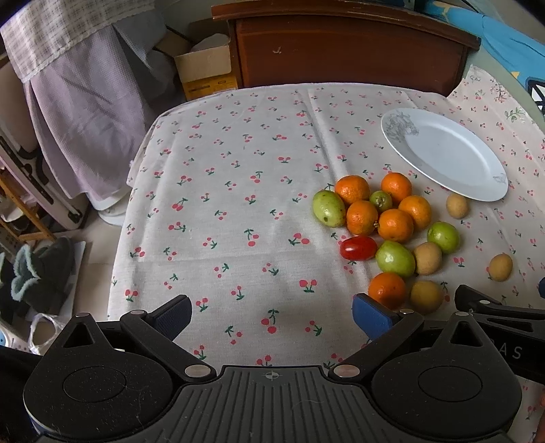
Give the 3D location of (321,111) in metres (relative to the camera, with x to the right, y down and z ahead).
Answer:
(0.071, -0.183, 0.341)

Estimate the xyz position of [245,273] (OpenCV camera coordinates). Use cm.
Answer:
(-2.3, 3.1, 20.8)

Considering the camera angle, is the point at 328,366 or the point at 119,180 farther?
the point at 119,180

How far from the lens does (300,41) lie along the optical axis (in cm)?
32.7

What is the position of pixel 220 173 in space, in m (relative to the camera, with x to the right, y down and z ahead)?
(-0.059, -0.070, 0.280)

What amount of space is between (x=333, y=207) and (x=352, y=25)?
1.106ft

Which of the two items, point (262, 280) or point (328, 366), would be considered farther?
point (262, 280)

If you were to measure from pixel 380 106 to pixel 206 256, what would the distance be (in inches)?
14.05

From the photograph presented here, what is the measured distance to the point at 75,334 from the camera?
0.223 ft

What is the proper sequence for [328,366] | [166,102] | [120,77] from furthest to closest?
[166,102] → [120,77] → [328,366]

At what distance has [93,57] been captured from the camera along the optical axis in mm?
310

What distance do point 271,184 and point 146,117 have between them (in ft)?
1.300

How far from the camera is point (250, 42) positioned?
0.327m

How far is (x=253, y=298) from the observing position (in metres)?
0.196

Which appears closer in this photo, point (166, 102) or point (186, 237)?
point (186, 237)

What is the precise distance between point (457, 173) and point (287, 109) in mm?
258

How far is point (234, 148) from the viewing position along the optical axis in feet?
1.000

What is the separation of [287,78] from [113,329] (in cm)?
44.7

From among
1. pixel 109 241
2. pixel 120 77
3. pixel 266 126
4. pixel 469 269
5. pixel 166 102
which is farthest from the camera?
pixel 109 241

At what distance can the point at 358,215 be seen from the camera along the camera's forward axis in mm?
204

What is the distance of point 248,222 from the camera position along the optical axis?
238 mm

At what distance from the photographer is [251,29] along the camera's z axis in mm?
307

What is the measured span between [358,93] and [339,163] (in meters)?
0.203
